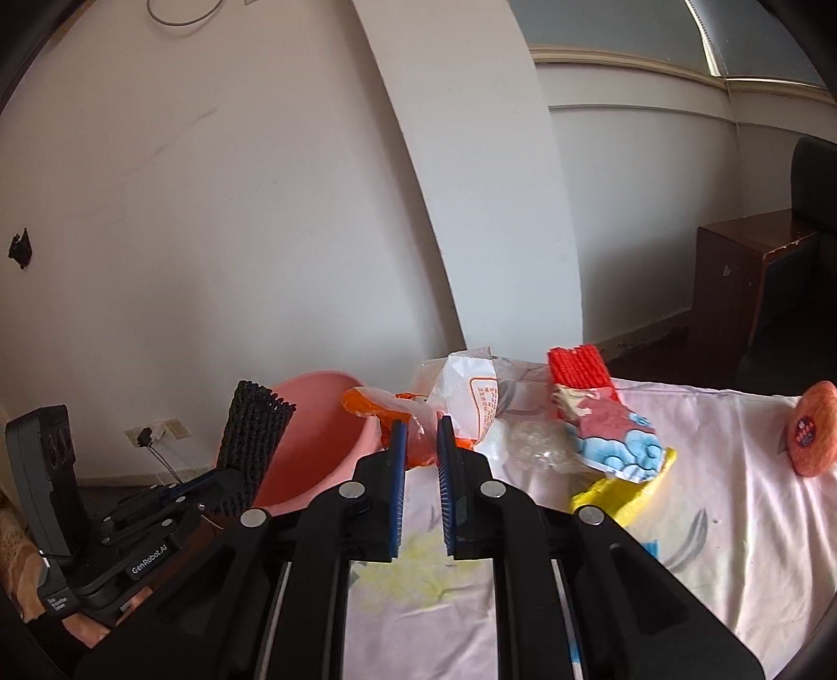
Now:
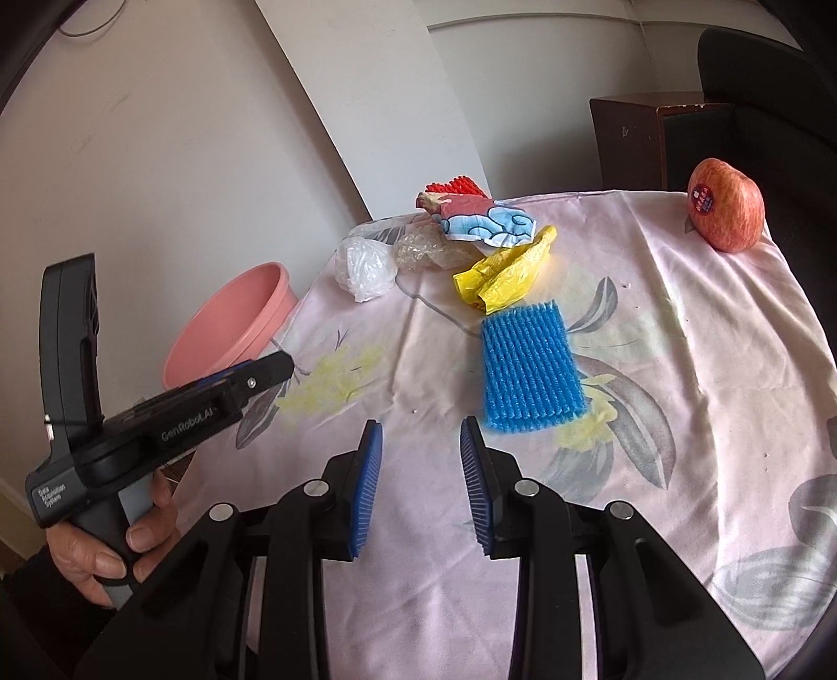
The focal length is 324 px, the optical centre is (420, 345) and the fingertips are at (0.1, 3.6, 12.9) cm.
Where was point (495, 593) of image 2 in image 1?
out of view
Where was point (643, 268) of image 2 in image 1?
[735, 499]
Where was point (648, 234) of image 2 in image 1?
[749, 457]
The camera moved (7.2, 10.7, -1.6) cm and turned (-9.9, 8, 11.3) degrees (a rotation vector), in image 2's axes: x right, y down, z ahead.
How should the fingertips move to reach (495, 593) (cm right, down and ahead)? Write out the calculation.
In image 1: out of view, so can't triangulate
Depth ≈ 11.1 cm
Right of the camera ≈ 3.4 cm
Down from the camera ≈ 11.2 cm
From the fingertips = (right, down, depth) - fingertips = (3.4, 11.2, 11.1) - (0.1, 3.6, 12.9) = (3.3, 7.6, -1.8) cm
Between the fingers? no
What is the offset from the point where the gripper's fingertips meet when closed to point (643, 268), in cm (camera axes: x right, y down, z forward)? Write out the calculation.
In image 1: (735, 499)
Lens distortion: too large to triangulate
Depth ≈ 20.3 cm
Right of the camera ≈ 17.4 cm
Down from the camera ≈ -6.0 cm
From the fingertips = (right, down, depth) - fingertips = (17.4, -6.0, 20.3) - (0.1, 3.6, 12.9) = (17.3, -9.6, 7.4) cm
Between the fingers? no
